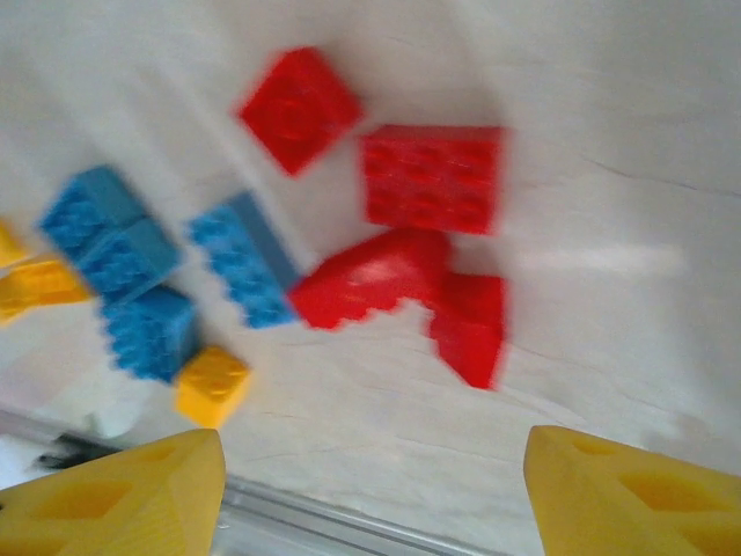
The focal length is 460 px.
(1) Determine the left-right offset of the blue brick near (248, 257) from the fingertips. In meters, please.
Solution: Left by 0.054 m.
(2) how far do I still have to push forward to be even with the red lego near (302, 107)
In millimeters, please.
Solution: 94 mm.
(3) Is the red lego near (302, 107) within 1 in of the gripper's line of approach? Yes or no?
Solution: No.
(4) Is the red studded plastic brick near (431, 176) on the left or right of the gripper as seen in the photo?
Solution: Right.
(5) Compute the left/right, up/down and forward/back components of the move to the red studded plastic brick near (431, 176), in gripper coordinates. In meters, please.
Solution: Right by 0.019 m, then up by 0.038 m, then forward by 0.078 m.
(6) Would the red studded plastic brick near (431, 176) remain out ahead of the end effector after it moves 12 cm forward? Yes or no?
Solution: No.
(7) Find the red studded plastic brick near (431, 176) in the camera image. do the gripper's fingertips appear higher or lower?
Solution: Lower.
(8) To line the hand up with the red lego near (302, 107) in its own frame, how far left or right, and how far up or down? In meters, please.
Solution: Left by 0.023 m, then up by 0.057 m.
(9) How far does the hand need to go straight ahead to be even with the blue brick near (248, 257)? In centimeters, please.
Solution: 11.9 cm.
